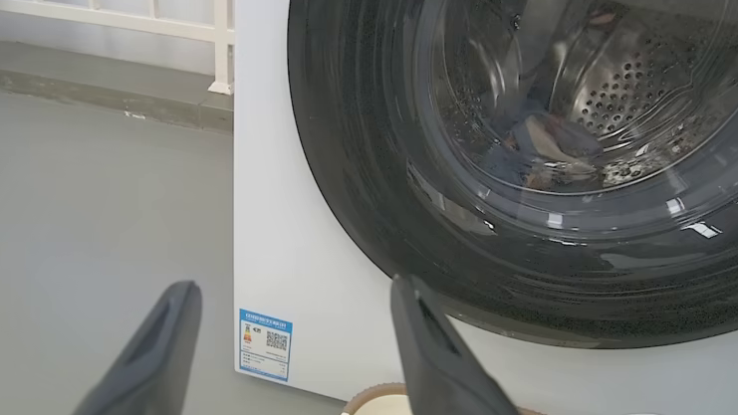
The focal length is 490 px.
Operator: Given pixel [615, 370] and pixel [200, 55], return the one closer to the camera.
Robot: pixel [615, 370]
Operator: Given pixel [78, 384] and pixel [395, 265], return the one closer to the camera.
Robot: pixel [395, 265]
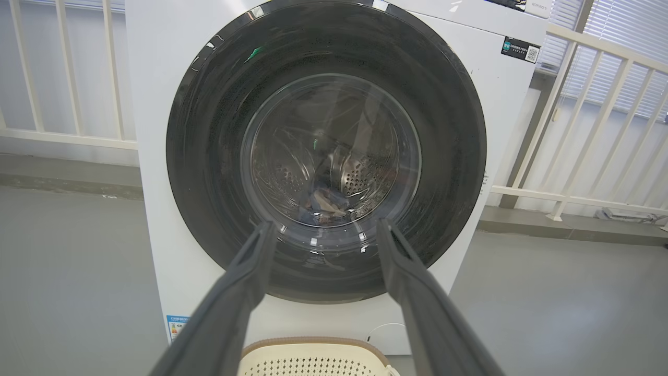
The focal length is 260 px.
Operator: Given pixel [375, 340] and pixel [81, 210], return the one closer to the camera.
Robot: pixel [375, 340]
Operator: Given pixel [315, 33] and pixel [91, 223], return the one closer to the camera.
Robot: pixel [315, 33]
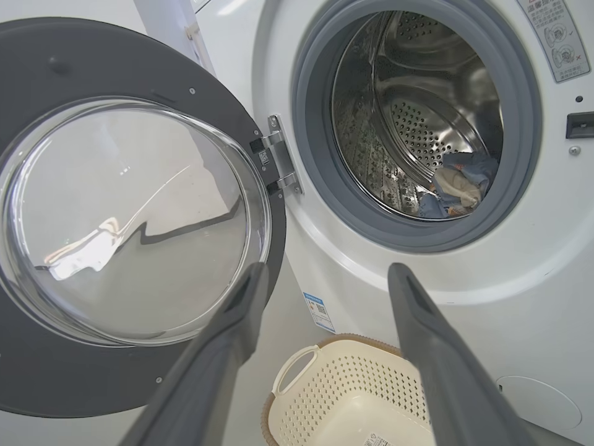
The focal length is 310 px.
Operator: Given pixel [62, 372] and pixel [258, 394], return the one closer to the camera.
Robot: pixel [62, 372]
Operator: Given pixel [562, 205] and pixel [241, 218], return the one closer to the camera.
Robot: pixel [562, 205]
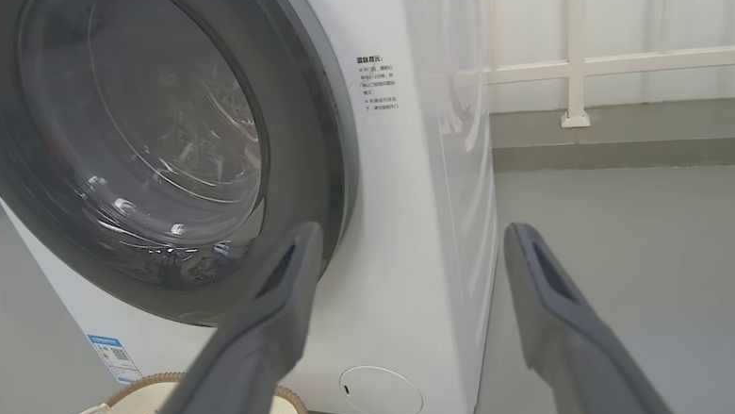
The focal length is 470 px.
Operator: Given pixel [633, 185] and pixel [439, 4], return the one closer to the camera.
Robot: pixel [439, 4]
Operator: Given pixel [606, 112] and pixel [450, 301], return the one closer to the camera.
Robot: pixel [450, 301]
